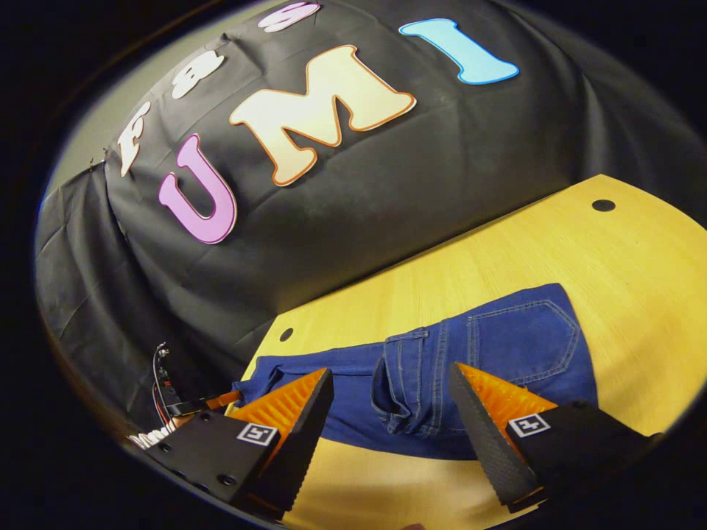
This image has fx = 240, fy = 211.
Need depth of the back pocket at (523, 343) from the camera.

Its depth is about 183 mm.

I'm checking: the waistband at (401, 391) further than 100 mm from the camera?

Yes

Any idea how far the waistband at (401, 391) is from point (468, 304)?

approx 203 mm

